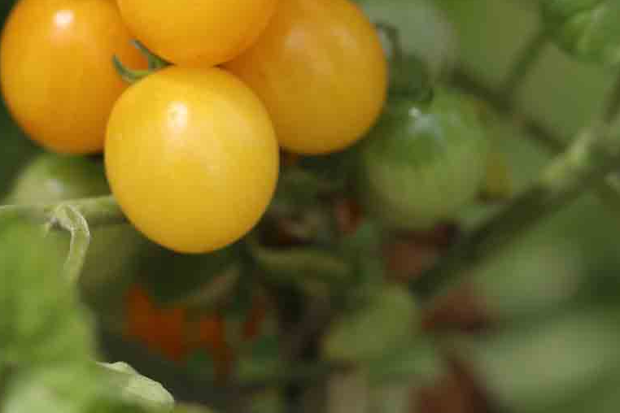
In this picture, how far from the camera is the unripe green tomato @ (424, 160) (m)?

0.303

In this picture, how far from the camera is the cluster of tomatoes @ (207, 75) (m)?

0.252

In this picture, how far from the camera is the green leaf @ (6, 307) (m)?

0.208

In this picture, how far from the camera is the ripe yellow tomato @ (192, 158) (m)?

0.245

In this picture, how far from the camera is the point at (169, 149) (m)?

0.245

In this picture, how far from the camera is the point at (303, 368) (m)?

0.361

